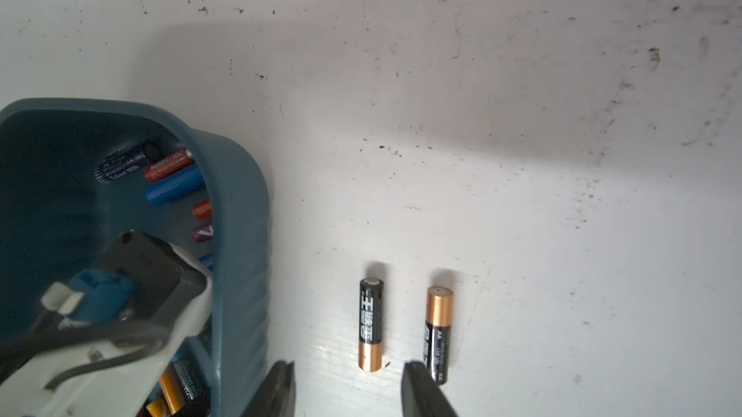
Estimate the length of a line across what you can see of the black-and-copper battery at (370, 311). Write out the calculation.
Real size: about 5.1 cm
Opposite edges: (370, 372), (371, 277)
Size in pixels = sqrt((371 - 370)^2 + (372 - 277)^2) = 95 px
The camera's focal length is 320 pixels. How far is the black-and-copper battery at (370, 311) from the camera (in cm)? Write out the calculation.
Distance = focal length * real size / size in pixels = 320 * 5.1 / 95 = 17.2 cm
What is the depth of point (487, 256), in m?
0.17
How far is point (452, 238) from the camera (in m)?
0.17
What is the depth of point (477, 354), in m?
0.18
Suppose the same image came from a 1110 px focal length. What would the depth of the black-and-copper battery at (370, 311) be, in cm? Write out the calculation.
Distance = focal length * real size / size in pixels = 1110 * 5.1 / 95 = 59.6 cm
